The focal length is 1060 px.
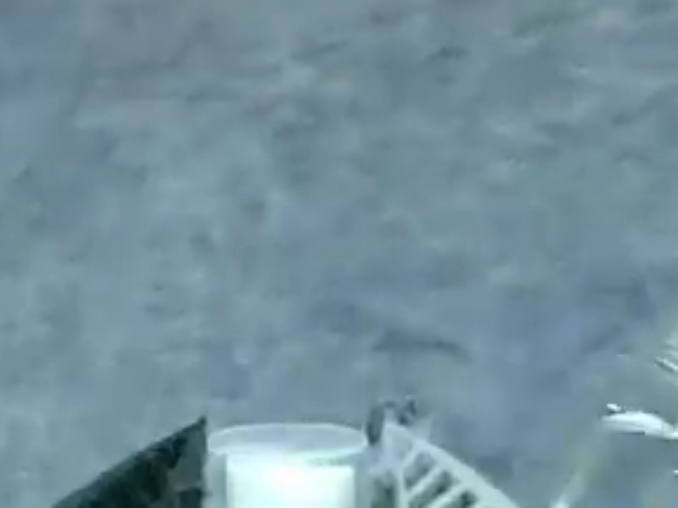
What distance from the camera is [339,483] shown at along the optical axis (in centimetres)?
12.3

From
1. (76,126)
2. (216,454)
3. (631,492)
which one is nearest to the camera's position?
(216,454)

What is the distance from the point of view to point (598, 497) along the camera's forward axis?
0.250 meters

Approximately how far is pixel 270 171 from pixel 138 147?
35 mm

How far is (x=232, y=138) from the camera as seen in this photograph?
0.267 meters

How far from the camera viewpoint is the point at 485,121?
257mm

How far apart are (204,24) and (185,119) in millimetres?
24

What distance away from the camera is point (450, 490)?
0.392 feet

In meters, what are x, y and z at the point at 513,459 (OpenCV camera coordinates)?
(0.041, 0.048, 0.253)

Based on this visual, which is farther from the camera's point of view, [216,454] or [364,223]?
[364,223]

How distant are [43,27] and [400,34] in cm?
9.3

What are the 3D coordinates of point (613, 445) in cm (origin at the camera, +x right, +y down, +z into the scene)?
(6.3, 4.4, 25.0)

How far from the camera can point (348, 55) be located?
263 mm

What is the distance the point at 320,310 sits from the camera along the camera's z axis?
0.261 m

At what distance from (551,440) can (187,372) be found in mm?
89

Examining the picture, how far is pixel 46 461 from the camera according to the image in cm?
27.1

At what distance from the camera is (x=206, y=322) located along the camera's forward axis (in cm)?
26.6

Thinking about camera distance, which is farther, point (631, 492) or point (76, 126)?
point (76, 126)

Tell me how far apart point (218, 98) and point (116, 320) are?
6.2cm

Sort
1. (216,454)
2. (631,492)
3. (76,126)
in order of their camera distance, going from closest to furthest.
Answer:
(216,454)
(631,492)
(76,126)

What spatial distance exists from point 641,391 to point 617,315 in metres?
0.018

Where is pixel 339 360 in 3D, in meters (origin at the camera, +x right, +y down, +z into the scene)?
(0.000, 0.026, 0.260)
